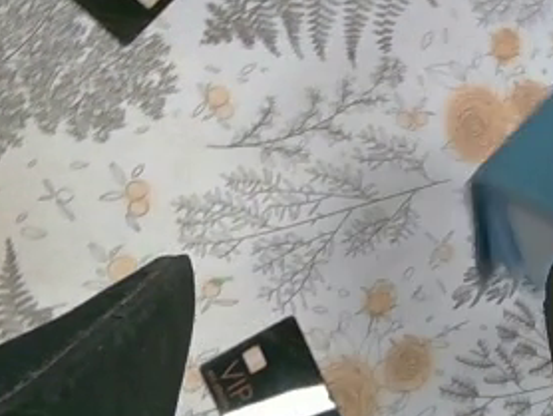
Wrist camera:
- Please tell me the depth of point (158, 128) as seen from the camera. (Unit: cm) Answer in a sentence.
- The estimated depth of point (158, 128) from the camera is 37.9 cm.
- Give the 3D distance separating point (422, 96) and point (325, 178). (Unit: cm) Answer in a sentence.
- The distance separating point (422, 96) and point (325, 178) is roughly 7.7 cm.
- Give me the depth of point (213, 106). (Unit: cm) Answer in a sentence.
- Relative to the camera, point (213, 106) sits at a depth of 39.0 cm.
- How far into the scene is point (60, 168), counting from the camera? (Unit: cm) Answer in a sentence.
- The distance from the camera to point (60, 168) is 36.4 cm.
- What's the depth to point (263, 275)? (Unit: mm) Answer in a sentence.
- The camera sees point (263, 275) at a depth of 391 mm.
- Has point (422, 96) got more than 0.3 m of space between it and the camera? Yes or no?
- Yes
